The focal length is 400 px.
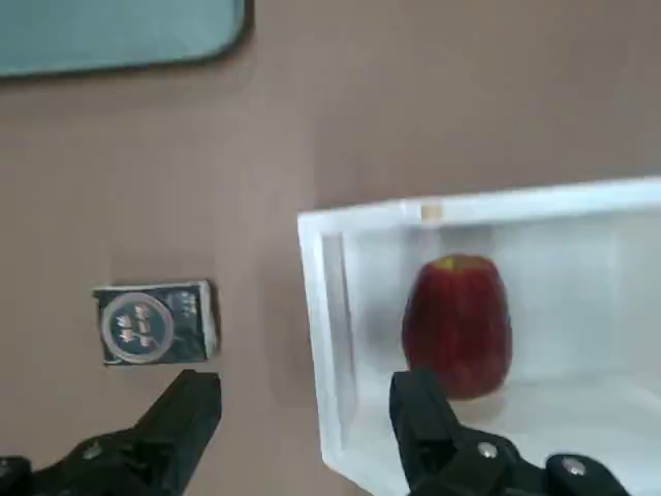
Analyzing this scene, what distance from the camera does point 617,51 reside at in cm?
27.3

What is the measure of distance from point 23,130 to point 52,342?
0.156 m

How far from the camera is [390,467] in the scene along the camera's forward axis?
0.733 ft

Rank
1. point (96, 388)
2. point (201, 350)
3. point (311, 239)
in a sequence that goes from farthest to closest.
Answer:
point (96, 388), point (201, 350), point (311, 239)

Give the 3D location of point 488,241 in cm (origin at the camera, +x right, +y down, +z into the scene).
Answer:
(11.0, -0.8, 28.5)

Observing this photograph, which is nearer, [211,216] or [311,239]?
[311,239]

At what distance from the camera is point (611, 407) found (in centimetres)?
25.7

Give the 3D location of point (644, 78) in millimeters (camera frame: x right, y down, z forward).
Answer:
(215, -121, 274)

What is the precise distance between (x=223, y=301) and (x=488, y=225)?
0.198 metres

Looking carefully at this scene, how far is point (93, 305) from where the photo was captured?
0.293m

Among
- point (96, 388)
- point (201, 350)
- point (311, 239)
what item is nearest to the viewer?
point (311, 239)

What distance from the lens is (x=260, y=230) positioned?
28.7 cm

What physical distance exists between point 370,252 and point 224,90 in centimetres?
15.3

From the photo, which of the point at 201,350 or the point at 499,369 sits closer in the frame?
the point at 499,369

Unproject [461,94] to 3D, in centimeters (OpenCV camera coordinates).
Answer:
(8.9, -11.0, 27.7)

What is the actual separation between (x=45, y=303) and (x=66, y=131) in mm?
127

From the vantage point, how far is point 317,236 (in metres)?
0.222

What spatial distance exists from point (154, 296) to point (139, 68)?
0.525ft

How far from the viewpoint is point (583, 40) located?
10.74 inches

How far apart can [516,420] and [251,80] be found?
0.287 metres

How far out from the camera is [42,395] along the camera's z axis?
0.300 metres

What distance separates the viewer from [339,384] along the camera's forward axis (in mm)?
246

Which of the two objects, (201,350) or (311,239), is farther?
(201,350)
